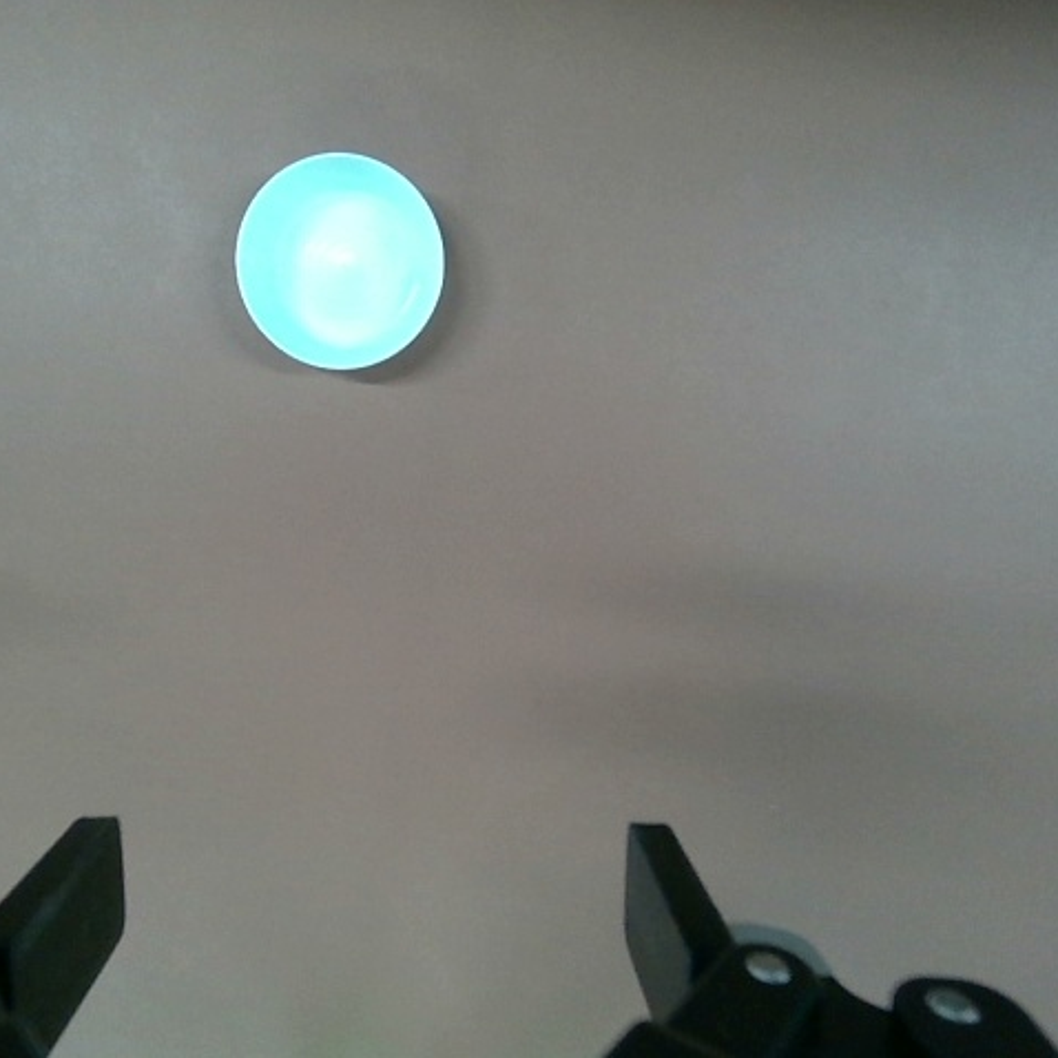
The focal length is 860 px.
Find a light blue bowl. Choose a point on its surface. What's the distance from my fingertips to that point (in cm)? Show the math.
Where the fingertips would meet: pixel (383, 842), depth ≈ 16.4 cm
Light blue bowl: pixel (337, 237), depth ≈ 52.4 cm
Ahead = object depth − fingertip depth = 52.4 − 16.4 = 36.0 cm
Right of the fingertips ≈ -5.2 cm
Down from the fingertips ≈ -23.9 cm
Distance = √(ahead² + right² + down²) = √(36.0² + (-5.2)² + (-23.9)²) = 43.5 cm
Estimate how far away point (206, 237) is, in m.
0.53
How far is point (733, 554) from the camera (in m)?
0.56
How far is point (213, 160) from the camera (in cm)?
52.4
